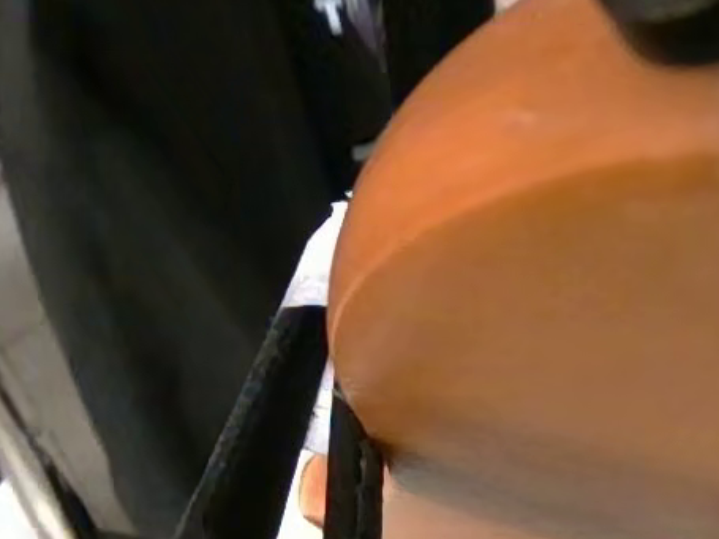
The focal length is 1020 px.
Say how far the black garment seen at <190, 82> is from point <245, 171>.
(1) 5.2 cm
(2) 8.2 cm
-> 1
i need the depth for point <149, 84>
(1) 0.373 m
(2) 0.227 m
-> 1
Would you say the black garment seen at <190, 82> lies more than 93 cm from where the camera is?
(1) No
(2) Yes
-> 1
